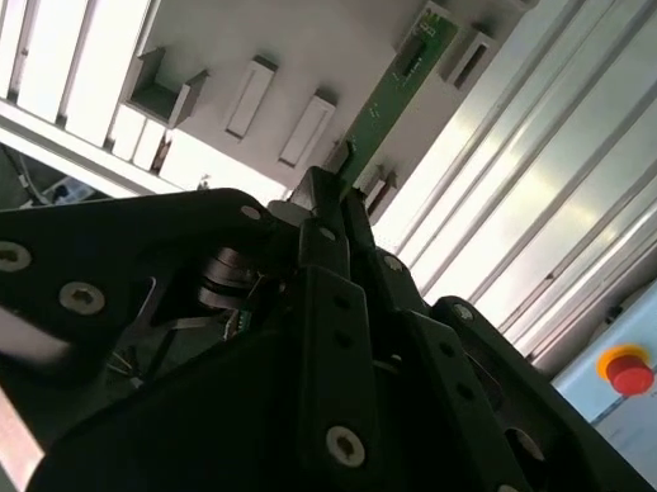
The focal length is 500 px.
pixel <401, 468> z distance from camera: 7.5 cm
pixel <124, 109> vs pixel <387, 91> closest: pixel <387, 91>
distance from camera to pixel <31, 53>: 34.0 cm
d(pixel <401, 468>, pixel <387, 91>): 12.0 cm
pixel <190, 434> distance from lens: 6.3 cm
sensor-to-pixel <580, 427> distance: 9.8 cm
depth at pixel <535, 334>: 43.6 cm
